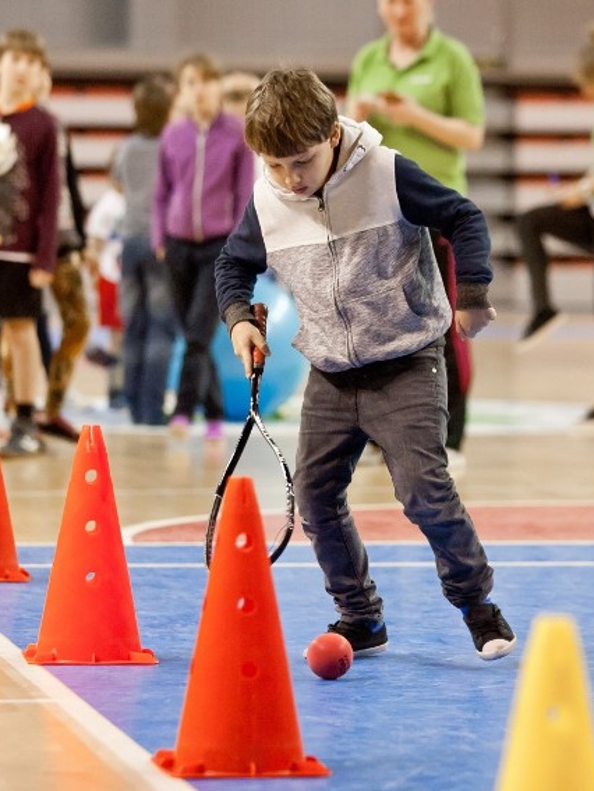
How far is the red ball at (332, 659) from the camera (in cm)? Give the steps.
Endpoints: (304, 656), (353, 656)
Real span: about 12.2 cm
Apparent span = 353 - 304 = 49 px
Focal length: about 3670 px
Depth = focal length * real span / apparent span = 3670 * 12.2 / 49 = 913.8 cm
